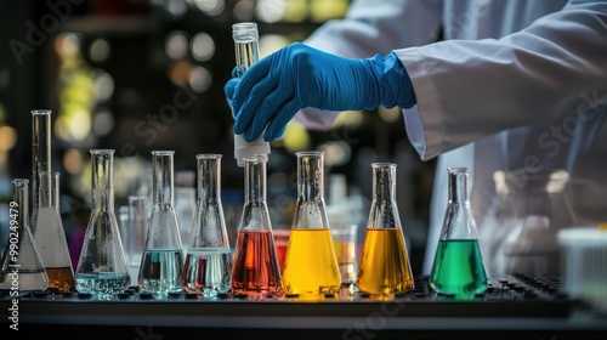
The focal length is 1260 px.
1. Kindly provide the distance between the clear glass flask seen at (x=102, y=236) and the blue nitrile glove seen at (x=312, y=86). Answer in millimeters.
253
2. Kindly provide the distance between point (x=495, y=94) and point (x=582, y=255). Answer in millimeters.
332
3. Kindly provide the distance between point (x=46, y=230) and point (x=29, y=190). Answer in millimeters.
41
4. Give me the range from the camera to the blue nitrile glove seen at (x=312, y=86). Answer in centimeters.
123
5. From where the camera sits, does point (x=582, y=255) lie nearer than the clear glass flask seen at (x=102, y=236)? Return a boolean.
true
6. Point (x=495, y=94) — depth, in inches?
50
